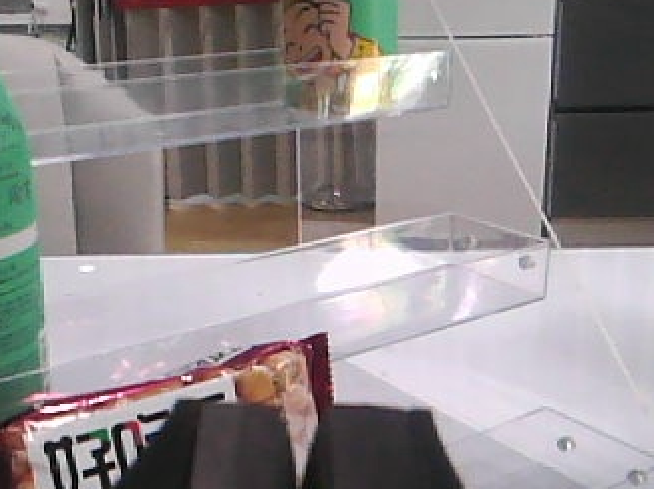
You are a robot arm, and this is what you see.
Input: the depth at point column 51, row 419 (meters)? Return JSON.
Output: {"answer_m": 0.331}
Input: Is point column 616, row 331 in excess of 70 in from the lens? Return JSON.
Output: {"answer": false}
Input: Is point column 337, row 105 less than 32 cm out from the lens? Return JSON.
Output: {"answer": false}
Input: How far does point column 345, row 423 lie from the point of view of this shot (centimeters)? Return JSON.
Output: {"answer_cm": 10.8}
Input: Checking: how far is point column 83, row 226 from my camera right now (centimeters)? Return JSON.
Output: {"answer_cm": 165.5}
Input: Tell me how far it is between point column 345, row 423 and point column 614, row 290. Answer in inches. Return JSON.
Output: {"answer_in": 29.7}
